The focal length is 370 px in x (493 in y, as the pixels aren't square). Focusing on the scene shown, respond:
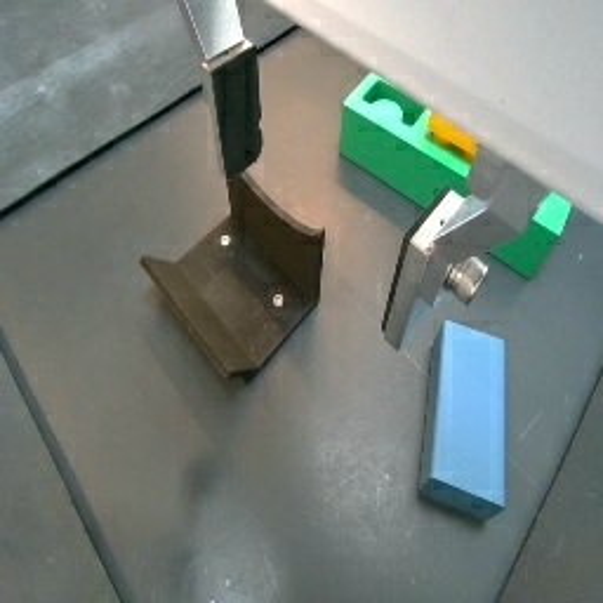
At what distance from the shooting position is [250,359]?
0.309m

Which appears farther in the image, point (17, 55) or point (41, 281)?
point (17, 55)

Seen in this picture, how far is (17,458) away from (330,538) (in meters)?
0.226

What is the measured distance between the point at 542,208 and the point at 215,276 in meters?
0.304

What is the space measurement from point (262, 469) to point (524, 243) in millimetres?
283

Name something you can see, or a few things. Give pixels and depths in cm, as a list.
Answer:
- bright green board (399, 147): 37.9 cm
- dark U-shaped fixture (236, 288): 34.2 cm
- small blue-grey rectangular block (469, 418): 26.5 cm

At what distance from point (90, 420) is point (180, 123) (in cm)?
29.1

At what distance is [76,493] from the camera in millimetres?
270

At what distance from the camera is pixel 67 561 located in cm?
23.2

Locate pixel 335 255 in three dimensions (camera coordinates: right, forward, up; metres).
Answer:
(0.041, 0.369, 0.034)

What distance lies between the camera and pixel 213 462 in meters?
0.281

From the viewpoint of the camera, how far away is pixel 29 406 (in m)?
0.299

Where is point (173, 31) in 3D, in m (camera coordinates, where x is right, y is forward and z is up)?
(-0.155, 0.465, 0.258)

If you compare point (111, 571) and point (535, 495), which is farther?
point (535, 495)

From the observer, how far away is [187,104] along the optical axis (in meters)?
0.474

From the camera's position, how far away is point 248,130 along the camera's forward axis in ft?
0.542

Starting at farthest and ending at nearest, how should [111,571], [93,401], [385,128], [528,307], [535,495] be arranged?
[385,128]
[528,307]
[93,401]
[535,495]
[111,571]

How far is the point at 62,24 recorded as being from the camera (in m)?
0.407
